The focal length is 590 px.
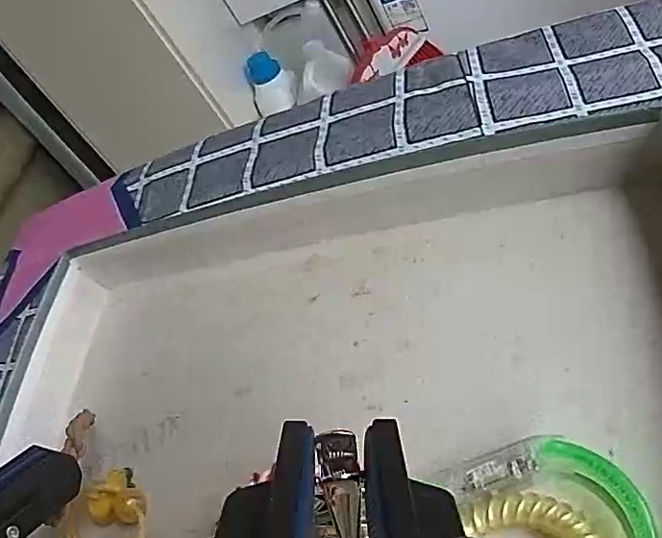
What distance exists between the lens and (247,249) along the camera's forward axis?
26.2 cm

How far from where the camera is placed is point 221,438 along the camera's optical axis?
0.215 meters

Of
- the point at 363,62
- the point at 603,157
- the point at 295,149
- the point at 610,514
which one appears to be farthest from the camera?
the point at 363,62

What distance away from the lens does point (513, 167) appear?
0.676 ft

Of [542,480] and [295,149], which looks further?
[295,149]

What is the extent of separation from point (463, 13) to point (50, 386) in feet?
3.501

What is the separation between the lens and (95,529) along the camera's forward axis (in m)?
0.208

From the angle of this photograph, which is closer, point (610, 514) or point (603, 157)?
point (610, 514)

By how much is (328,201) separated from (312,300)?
0.040 m

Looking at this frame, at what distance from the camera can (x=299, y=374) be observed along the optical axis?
0.217m

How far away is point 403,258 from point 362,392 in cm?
5.7

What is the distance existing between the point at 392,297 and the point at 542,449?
0.089 metres

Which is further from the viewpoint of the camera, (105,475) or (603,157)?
(105,475)

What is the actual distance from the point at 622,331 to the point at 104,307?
0.251 m

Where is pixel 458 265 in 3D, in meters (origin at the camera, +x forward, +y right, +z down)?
(0.215, 0.047, -0.001)

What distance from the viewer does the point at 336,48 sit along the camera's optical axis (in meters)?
1.108

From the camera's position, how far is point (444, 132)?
26.4 cm

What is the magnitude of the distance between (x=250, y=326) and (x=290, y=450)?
137 millimetres

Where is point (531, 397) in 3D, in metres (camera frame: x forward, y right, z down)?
(0.173, 0.062, 0.039)

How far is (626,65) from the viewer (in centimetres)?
23.9

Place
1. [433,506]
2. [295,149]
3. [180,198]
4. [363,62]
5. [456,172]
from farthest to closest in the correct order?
[363,62] > [180,198] > [295,149] > [456,172] > [433,506]

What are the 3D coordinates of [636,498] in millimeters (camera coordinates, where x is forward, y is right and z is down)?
(126, 77, 57)

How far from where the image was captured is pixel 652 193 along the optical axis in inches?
7.55
